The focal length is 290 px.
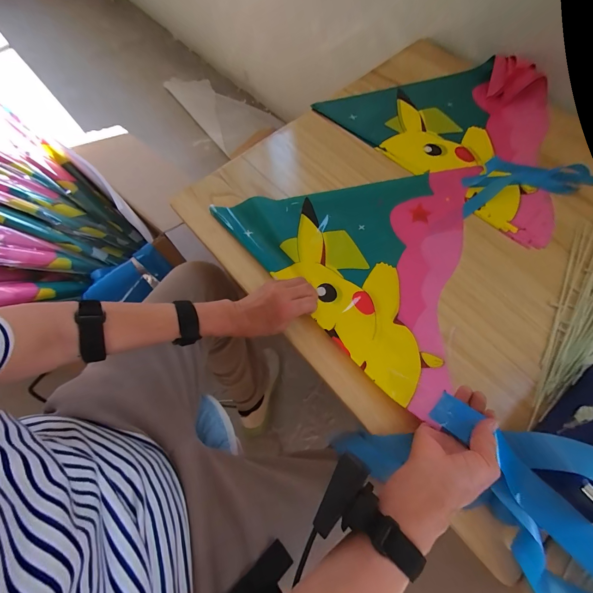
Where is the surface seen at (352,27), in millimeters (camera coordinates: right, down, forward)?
(163, -788, 850)

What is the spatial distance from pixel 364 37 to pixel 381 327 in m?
0.917

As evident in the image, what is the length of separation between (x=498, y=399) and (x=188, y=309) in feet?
1.470

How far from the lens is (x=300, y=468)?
1.370 feet

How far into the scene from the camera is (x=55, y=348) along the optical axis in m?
0.298

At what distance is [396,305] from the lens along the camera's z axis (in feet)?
1.568

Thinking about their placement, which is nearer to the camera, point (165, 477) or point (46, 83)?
point (165, 477)

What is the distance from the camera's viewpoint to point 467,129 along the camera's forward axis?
0.607m

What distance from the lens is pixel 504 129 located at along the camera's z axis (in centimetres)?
61.5

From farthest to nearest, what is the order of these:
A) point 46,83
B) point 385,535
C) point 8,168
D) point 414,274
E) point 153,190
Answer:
1. point 46,83
2. point 153,190
3. point 8,168
4. point 414,274
5. point 385,535

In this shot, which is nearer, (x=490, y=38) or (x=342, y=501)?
(x=342, y=501)

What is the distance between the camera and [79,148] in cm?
90.2

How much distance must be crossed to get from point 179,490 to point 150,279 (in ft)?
1.813

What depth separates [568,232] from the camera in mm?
514

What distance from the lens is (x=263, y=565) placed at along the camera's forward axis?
338 mm

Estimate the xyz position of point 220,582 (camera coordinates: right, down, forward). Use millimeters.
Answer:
(-85, 318, 324)

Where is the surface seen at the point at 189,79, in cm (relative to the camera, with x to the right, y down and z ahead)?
(-53.4, -108.1, 144.6)

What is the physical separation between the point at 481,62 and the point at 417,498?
0.879 m

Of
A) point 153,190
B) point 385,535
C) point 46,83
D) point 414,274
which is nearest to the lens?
point 385,535

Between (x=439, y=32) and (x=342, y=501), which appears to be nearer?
(x=342, y=501)

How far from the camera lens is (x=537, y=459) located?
1.099 ft

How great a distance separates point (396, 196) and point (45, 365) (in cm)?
57.4

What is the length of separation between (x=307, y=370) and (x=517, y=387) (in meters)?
0.584
